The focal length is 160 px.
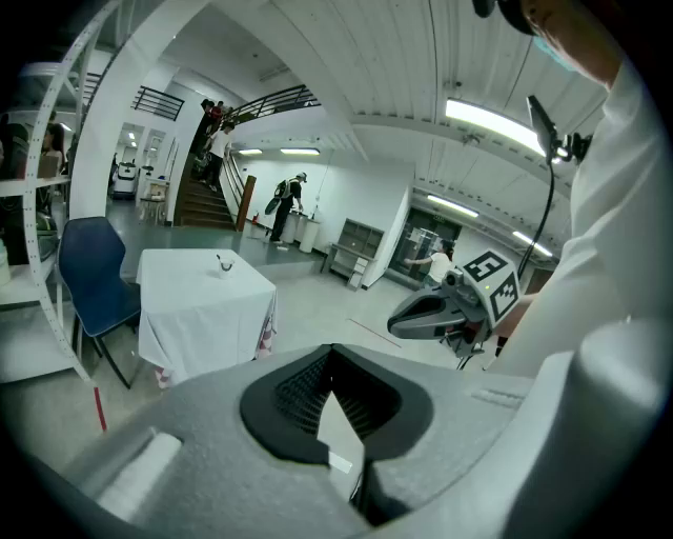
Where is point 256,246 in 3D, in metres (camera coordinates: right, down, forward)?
(-1.452, -0.385, 2.739)

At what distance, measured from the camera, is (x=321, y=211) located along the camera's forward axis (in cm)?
366.3

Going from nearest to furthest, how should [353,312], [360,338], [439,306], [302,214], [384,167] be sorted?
[439,306] → [360,338] → [353,312] → [384,167] → [302,214]

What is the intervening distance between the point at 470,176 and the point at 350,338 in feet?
11.57

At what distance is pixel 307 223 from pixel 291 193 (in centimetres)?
74.9

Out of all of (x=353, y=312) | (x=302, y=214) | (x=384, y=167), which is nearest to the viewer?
(x=353, y=312)

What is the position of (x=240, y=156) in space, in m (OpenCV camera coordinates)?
(-3.398, -4.008, 4.518)

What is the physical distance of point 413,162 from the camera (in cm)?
275.6

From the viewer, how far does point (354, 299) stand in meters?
2.81

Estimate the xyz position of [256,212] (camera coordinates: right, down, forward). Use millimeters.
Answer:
(-2478, -1750, 4549)

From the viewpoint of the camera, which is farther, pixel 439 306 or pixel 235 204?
pixel 235 204

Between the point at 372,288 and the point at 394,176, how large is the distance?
2525mm

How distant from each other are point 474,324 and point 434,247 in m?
5.08

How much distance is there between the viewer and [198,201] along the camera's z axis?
2.62 m

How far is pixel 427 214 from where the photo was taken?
434.1cm

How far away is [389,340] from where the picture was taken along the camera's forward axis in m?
1.96

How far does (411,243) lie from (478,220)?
6.792ft

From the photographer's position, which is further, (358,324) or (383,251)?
(383,251)

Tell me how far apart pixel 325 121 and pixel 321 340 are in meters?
3.47

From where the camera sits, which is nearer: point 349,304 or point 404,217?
point 349,304

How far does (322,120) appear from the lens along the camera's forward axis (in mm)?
2232

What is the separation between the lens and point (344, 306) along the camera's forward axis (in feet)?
8.00

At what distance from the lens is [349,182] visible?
333.7 centimetres
